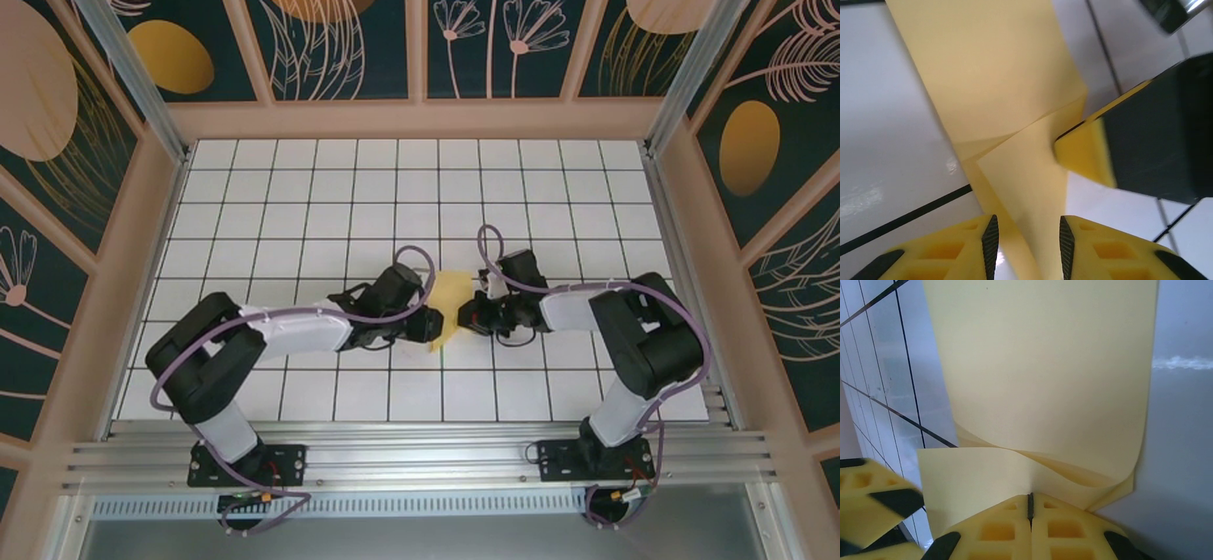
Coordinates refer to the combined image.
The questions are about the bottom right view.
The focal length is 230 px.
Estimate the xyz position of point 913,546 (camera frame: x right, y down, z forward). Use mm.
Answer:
(-50, 55, 101)

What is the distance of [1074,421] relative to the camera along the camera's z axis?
0.232 ft

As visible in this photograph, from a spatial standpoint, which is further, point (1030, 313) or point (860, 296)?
point (860, 296)

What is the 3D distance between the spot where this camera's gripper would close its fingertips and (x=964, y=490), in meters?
0.046

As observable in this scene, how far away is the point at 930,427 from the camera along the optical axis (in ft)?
0.548

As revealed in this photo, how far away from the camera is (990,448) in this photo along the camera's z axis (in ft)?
0.348

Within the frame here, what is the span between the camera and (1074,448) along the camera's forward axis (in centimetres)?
7.3

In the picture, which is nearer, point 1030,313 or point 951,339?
point 1030,313

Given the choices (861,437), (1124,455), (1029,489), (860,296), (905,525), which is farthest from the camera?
(861,437)

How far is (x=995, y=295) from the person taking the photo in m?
0.083

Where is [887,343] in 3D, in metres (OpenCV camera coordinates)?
(-0.120, -0.068, 0.197)

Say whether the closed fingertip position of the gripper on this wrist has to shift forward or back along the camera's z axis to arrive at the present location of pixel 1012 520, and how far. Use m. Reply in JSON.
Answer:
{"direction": "back", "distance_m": 0.023}

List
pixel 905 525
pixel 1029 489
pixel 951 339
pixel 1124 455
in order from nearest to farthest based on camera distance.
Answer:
pixel 1124 455 < pixel 1029 489 < pixel 951 339 < pixel 905 525

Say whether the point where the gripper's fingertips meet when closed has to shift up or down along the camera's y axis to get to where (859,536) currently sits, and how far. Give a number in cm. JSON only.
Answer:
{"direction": "down", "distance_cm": 3.0}

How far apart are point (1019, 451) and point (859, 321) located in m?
0.273

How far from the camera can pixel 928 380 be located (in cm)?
14.9

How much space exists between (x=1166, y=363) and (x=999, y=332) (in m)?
0.059

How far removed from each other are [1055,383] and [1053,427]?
15mm

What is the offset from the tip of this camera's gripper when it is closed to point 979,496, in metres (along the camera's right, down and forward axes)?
(-0.026, 0.003, 0.024)

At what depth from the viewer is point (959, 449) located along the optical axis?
0.386 feet

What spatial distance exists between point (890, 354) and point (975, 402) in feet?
0.456

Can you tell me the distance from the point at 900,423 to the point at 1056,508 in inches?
8.14

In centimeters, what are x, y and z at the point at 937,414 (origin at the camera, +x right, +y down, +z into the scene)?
(-5.9, -0.6, 15.2)

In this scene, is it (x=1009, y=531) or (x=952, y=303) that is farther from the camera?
(x=952, y=303)

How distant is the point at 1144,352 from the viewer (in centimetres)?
5.2

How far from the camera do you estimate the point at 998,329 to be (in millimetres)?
87

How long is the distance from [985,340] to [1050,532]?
75 millimetres
